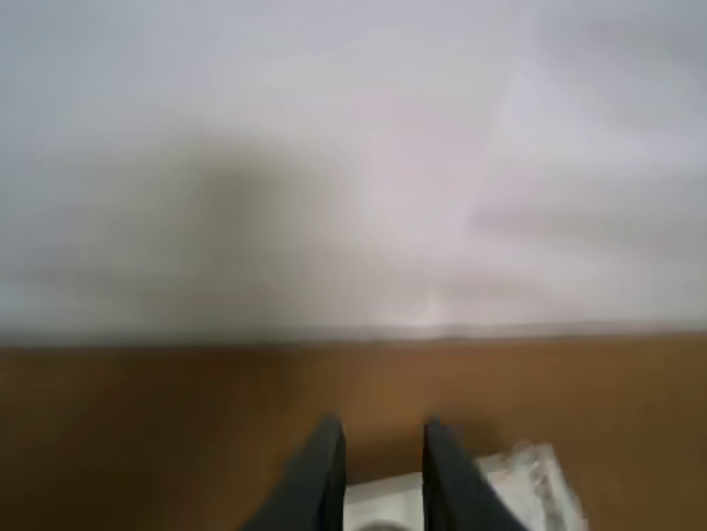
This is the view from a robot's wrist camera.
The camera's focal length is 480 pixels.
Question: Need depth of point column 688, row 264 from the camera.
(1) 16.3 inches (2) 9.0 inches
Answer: 1

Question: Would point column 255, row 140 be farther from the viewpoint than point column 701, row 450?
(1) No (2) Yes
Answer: 1

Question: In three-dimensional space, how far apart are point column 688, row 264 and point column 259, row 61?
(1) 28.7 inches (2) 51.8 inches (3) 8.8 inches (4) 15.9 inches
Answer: 4

